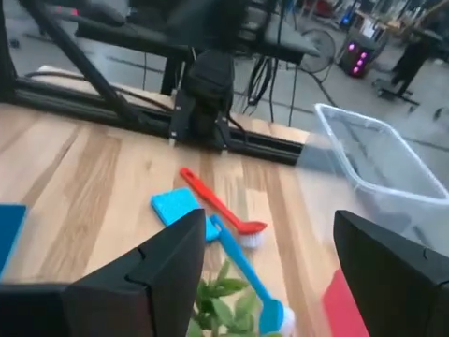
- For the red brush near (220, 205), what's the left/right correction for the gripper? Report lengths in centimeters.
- left by 4.7 cm
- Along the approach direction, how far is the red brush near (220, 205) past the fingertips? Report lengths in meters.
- 0.355 m
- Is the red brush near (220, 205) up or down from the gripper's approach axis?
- down
